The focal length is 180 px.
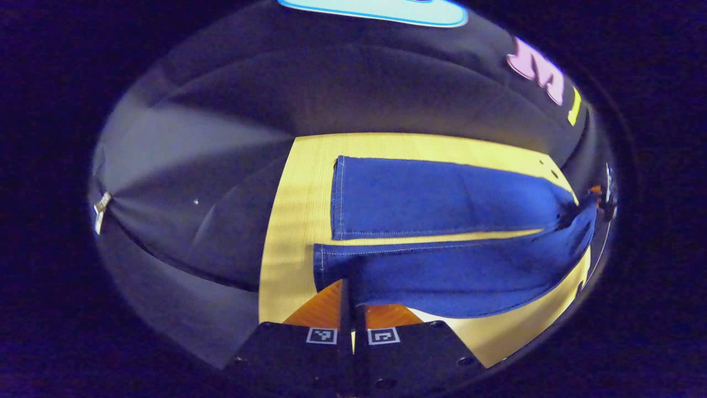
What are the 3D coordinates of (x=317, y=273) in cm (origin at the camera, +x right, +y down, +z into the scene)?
(-5.1, 11.6, 23.1)

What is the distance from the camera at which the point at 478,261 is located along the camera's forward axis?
0.22 meters

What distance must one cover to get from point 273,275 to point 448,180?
37.8cm

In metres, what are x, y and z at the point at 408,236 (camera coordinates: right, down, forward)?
(0.086, 0.060, 0.260)

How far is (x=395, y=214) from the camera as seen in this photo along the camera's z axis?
28.3cm

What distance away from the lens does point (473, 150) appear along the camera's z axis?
0.40 meters

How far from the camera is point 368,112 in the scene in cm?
34.4

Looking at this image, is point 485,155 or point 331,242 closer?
point 331,242

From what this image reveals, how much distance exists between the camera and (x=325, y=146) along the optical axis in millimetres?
408

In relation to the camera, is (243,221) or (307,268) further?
(243,221)

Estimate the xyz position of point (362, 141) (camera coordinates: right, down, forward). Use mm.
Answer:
(23, -172, 416)

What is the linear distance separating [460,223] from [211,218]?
57.3 centimetres

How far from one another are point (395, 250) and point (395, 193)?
11.8 centimetres

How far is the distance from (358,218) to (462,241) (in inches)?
7.16

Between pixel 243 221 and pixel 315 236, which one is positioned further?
pixel 243 221

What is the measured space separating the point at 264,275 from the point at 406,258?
0.22 meters

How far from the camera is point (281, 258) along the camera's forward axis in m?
0.25

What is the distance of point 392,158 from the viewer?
1.220ft

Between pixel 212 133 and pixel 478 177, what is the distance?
62.7 centimetres

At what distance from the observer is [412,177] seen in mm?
331

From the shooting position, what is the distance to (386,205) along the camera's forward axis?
29.3 cm
